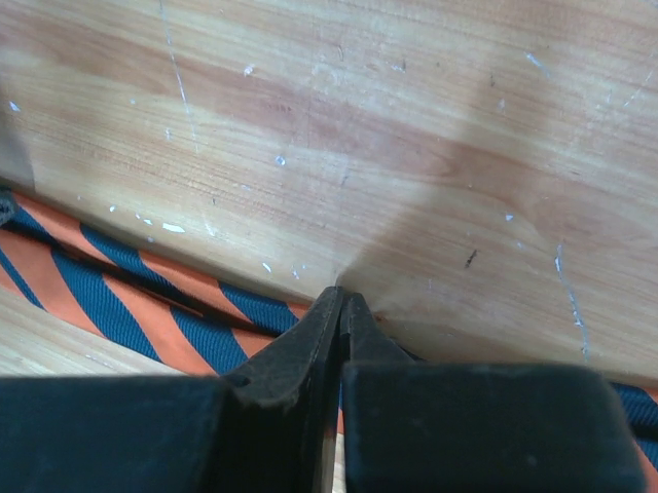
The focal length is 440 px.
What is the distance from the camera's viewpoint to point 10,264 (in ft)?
0.640

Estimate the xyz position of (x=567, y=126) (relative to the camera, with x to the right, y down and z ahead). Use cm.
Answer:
(5.8, -2.9, 10.3)

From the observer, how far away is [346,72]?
11.7cm

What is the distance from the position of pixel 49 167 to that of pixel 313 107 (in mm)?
112

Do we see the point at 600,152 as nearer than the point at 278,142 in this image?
Yes

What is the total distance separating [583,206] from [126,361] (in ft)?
0.664

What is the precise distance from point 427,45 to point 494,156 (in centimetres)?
3.3

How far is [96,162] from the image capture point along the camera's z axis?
6.43 inches

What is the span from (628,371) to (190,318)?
0.149 meters

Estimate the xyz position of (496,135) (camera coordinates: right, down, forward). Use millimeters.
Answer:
(43, -29, 110)

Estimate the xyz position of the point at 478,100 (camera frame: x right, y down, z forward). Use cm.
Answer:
(3.8, -3.7, 10.8)

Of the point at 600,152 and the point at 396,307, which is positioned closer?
the point at 600,152

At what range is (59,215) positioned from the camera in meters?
0.180

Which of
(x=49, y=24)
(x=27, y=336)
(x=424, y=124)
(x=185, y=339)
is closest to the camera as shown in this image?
(x=424, y=124)

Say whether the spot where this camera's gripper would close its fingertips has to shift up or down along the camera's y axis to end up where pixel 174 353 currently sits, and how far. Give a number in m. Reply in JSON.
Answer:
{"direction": "down", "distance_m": 0.026}

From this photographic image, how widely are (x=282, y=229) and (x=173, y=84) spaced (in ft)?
0.181

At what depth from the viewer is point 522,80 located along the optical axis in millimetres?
102

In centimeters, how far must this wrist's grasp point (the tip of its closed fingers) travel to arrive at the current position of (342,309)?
2.1

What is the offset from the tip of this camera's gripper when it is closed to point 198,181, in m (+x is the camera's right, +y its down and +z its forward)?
(-0.048, -0.039, 0.001)

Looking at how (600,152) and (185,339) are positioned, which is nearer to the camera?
(600,152)

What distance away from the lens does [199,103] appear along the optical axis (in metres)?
0.137

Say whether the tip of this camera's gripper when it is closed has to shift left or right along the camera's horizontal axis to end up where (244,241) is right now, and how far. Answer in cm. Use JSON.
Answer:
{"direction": "left", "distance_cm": 3.4}

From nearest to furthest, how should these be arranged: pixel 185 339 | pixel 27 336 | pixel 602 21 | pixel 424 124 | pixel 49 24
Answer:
pixel 602 21
pixel 424 124
pixel 49 24
pixel 185 339
pixel 27 336

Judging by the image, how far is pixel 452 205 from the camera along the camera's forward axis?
123 mm

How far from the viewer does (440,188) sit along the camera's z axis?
12.2cm

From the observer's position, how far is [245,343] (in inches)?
6.46
